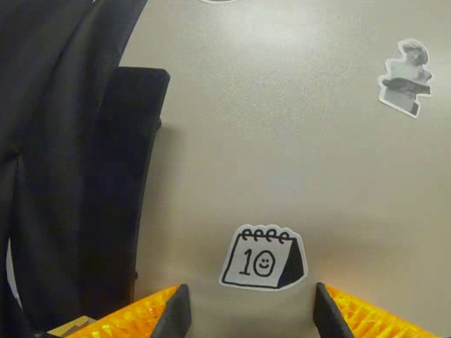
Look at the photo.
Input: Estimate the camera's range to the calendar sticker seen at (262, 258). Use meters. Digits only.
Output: 0.145
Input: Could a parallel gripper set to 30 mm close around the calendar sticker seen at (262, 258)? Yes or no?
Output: No
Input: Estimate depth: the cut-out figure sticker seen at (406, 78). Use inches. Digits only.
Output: 6.0
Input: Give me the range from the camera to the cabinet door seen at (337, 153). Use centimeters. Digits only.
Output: 14.9
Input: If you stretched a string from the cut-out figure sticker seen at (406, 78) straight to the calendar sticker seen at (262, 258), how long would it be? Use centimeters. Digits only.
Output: 15.9
